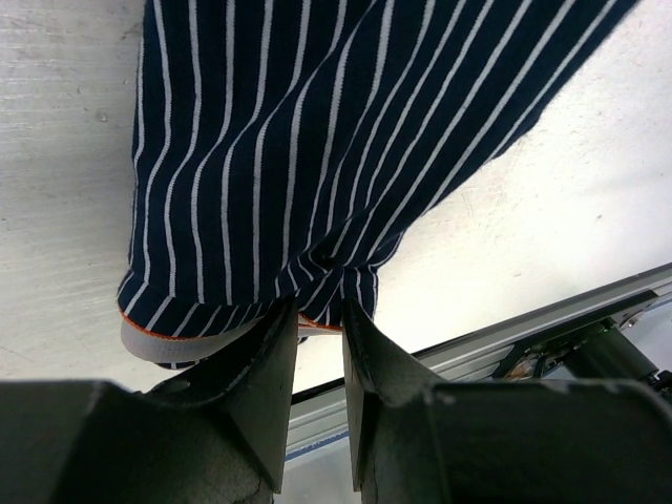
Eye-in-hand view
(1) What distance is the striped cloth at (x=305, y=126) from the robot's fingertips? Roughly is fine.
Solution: 7 cm
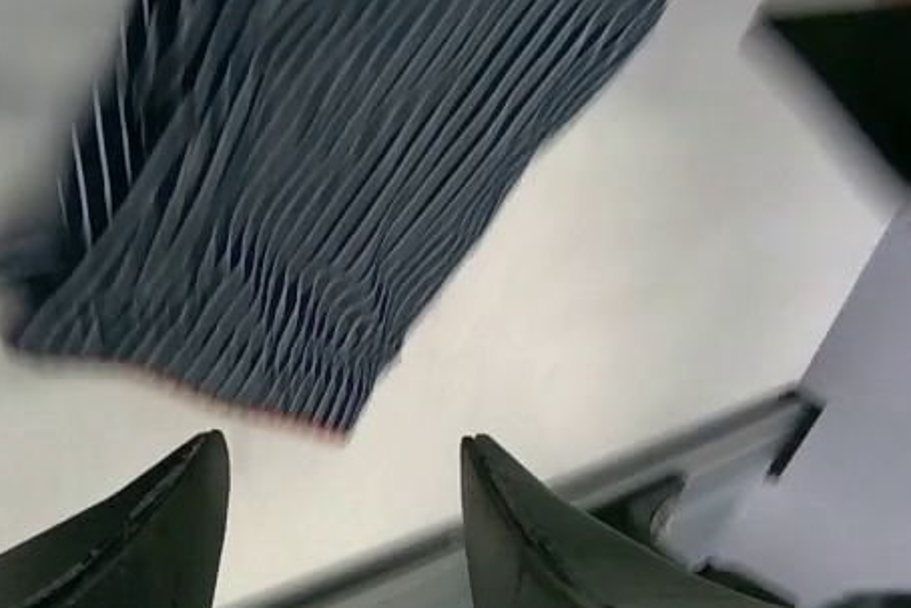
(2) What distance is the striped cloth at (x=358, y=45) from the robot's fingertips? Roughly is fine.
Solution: 14 cm
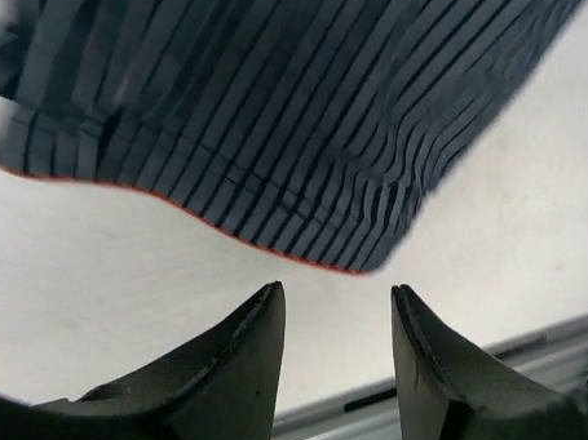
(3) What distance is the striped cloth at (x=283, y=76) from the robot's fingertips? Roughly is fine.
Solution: 8 cm
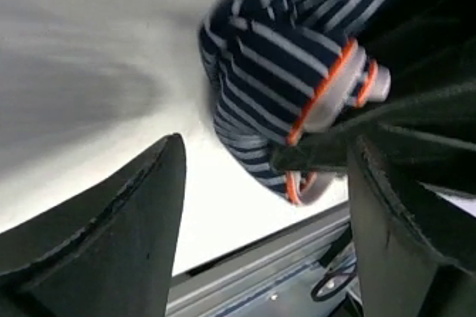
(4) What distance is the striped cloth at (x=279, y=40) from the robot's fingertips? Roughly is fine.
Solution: 3 cm
